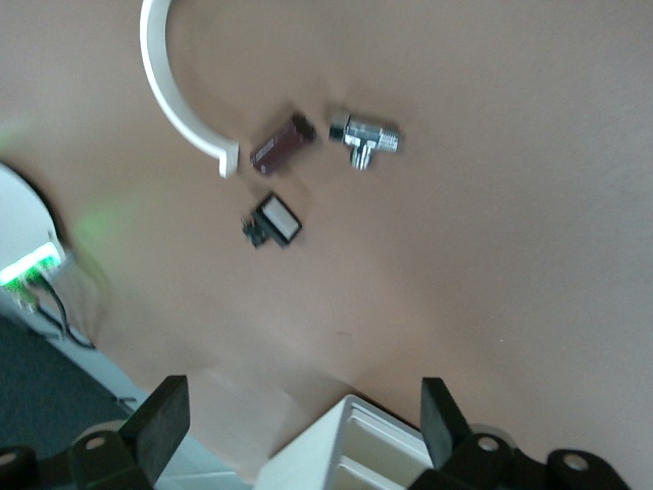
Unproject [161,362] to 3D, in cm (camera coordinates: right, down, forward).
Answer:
(-29.4, 19.8, 68.7)

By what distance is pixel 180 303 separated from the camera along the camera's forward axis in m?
0.57

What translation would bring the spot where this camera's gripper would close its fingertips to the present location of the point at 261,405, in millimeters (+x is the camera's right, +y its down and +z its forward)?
(-104, 202, 501)

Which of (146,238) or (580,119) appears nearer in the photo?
(580,119)

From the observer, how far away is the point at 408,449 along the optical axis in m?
0.56

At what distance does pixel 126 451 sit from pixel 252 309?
0.43 m

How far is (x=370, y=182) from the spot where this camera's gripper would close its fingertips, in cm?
24.5

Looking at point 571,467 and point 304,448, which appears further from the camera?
point 304,448

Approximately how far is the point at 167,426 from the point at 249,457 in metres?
0.77

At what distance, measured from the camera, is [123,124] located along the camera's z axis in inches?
16.41

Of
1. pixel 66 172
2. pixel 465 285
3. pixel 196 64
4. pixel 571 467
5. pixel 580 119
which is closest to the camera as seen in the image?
pixel 571 467

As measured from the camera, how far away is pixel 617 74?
0.27 m

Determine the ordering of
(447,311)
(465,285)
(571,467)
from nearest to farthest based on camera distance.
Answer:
(571,467)
(465,285)
(447,311)

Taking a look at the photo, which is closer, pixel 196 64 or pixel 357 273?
pixel 196 64

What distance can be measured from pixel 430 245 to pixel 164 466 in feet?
1.02

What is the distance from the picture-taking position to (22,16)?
0.38 metres

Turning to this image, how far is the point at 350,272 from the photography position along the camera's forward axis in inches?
17.30

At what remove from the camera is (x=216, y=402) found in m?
0.71

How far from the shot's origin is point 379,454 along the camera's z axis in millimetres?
576

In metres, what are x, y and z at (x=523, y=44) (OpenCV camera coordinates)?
(0.135, -0.143, 0.273)

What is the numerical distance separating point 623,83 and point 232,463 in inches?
35.87

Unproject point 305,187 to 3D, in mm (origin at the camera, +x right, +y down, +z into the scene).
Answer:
(-24, -62, 394)

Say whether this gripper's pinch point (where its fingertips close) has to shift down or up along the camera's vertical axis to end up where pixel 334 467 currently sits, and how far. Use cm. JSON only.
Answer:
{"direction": "down", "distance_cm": 20.0}

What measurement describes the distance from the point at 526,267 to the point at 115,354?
27.58 inches

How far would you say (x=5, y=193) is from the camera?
49.8cm

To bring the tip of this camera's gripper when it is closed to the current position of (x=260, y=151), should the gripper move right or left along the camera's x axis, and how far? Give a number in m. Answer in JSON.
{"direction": "left", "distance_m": 0.052}

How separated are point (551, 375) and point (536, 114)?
293 millimetres
